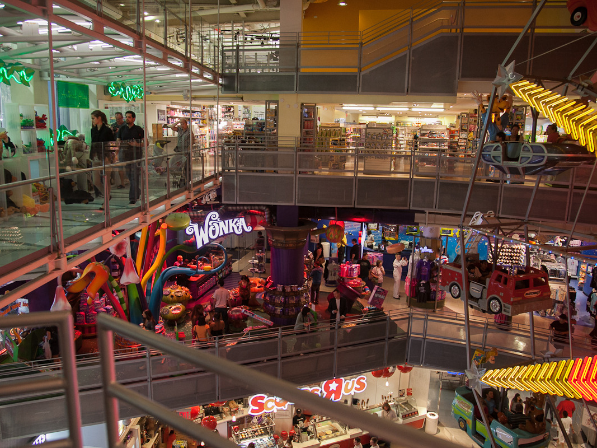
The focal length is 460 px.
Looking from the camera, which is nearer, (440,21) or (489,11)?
(440,21)

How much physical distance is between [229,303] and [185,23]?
745 centimetres

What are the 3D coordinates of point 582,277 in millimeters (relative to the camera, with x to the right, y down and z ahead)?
(9573, 1804, 15533)

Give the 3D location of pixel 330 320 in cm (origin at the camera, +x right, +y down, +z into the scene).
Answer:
(73, 220, 1045)

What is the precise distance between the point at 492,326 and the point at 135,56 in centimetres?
942

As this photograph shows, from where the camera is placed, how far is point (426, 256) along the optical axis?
1370cm

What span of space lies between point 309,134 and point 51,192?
9.32m

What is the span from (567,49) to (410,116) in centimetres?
907

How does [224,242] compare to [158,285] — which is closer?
[158,285]

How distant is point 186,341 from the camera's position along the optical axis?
9.20m

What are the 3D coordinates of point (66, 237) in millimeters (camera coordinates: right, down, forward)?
(-2584, 153, 5110)

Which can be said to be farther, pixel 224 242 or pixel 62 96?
pixel 224 242

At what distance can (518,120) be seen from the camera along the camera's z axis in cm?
1353

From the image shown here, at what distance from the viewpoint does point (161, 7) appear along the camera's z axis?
841 cm

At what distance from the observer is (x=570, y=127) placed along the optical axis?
514 cm

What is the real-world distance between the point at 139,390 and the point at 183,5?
7.86 metres

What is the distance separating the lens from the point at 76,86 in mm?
13215

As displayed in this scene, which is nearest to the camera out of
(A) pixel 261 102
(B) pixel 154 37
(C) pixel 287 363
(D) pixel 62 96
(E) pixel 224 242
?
(B) pixel 154 37

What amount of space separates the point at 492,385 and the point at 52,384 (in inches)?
254

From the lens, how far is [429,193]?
430 inches

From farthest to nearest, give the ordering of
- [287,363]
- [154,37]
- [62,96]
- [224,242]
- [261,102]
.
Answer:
[224,242] > [261,102] > [62,96] > [287,363] > [154,37]

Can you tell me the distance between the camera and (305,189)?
11.4 meters

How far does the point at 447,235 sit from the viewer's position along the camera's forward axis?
47.8 feet
